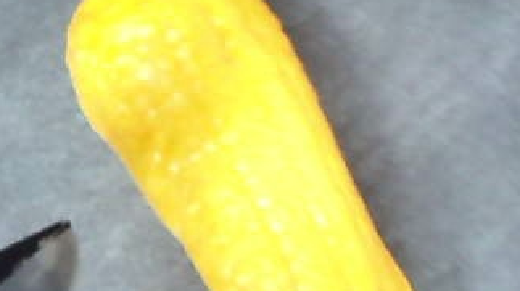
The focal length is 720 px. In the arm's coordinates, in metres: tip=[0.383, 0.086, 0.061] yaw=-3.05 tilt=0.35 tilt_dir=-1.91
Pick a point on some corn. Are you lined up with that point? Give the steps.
Corn: pixel (247, 219)
Spot straight below the gripper: (328, 225)
Error right in the image ≈ -0.017 m
Error up in the image ≈ 0.003 m
Image right, in the arm's axes = (cos(yaw), sin(yaw)) = (cos(-3.05), sin(-3.05)) = (-0.996, -0.091)
Image up, in the arm's axes = (-sin(yaw), cos(yaw)) = (0.091, -0.996)
Move = error right * image right + error up * image up = -0.017 * (-0.996, -0.091) + 0.003 * (0.091, -0.996) = (0.017, -0.001) m
Goal = tip + move = (0.383, 0.086) + (0.017, -0.001) = (0.400, 0.085) m
Distance to move = sqrt(0.017^2 + (-0.001)^2) = 0.017 m
Lined up (within 0.02 m)? 0.017 < 0.02, so yes
